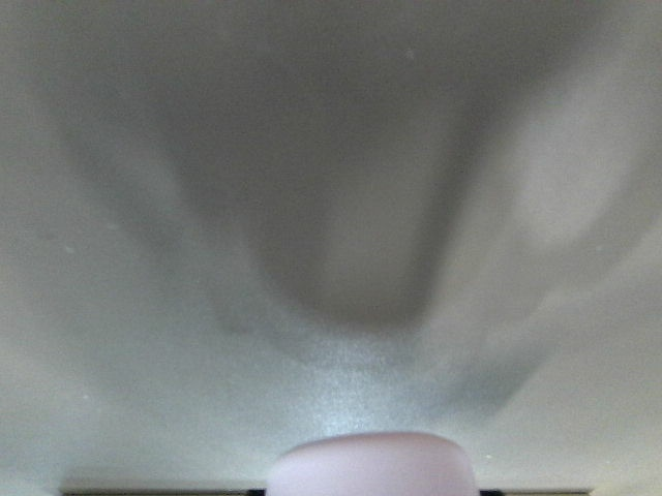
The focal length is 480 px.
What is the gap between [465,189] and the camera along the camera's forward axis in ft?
0.315

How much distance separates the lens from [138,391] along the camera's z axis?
6.71 inches

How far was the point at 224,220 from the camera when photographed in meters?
0.103

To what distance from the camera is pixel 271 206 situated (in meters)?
0.099

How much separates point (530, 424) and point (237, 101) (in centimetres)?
17.9

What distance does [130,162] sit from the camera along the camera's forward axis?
9.1cm

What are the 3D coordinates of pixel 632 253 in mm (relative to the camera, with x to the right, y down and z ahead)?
(70, 2, 111)

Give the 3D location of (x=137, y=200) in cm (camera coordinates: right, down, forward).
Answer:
(-4.0, -0.9, 9.8)

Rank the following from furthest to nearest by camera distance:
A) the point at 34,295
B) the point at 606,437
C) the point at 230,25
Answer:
the point at 606,437 > the point at 34,295 > the point at 230,25

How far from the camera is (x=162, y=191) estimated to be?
0.096m

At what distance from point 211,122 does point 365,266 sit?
50 millimetres

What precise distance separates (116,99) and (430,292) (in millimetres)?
83

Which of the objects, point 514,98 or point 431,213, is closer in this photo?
point 514,98

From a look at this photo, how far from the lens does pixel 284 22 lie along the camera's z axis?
71mm

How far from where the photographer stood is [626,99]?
0.080 metres

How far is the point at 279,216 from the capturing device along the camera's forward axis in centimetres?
10.2

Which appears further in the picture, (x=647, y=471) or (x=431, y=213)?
(x=647, y=471)

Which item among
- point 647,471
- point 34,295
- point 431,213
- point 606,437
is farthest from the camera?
point 647,471

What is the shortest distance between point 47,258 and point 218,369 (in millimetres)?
66

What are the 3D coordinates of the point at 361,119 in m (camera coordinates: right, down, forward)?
(0.005, -0.022, 0.083)

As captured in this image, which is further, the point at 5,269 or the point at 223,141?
the point at 5,269

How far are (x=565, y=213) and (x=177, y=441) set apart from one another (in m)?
0.189

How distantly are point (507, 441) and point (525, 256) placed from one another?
13.6 cm
